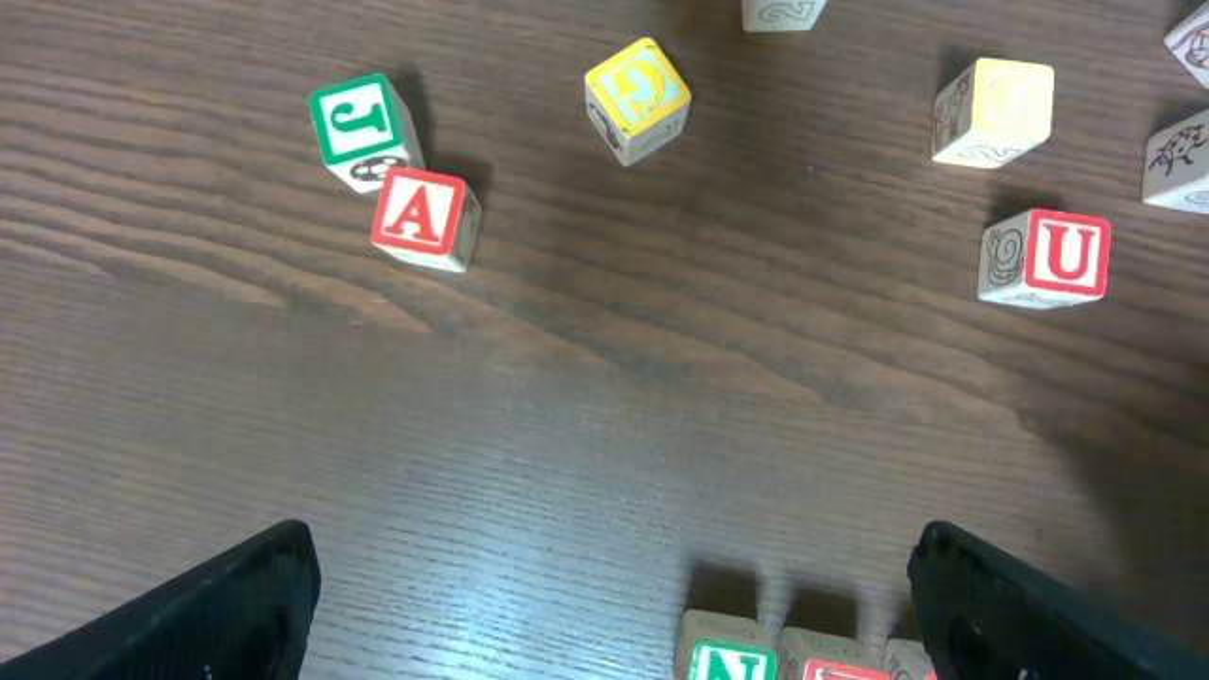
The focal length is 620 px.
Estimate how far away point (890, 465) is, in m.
0.245
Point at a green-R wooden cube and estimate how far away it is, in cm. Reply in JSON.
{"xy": [363, 121], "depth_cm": 22.6}
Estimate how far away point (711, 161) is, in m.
0.256
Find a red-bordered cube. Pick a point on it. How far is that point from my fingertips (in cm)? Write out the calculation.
Where the fingertips would meet: at (602, 558), depth: about 9.5 cm
Red-bordered cube: at (429, 210), depth: about 22.3 cm
Ahead = object depth - fingertip depth = 22.3 - 9.5 = 12.8 cm
Right of the fingertips: about -6.4 cm
Down from the fingertips: about -8.1 cm
Straight-line distance = sqrt(ahead^2 + right^2 + down^2) = sqrt(12.8^2 + (-6.4)^2 + (-8.1)^2) = 16.4 cm
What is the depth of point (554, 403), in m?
0.247
